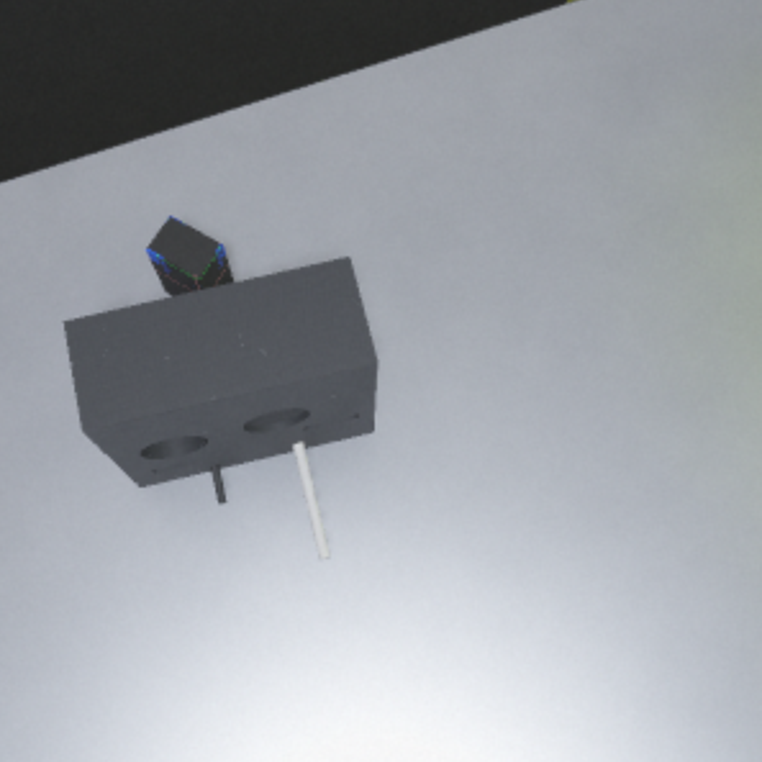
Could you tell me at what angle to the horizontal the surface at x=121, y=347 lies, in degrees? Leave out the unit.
0

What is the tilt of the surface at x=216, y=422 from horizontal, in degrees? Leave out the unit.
90

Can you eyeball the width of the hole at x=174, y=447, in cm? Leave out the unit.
2.9

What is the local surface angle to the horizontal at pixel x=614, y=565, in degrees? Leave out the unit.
0

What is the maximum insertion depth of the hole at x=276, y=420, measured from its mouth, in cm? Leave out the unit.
0.3

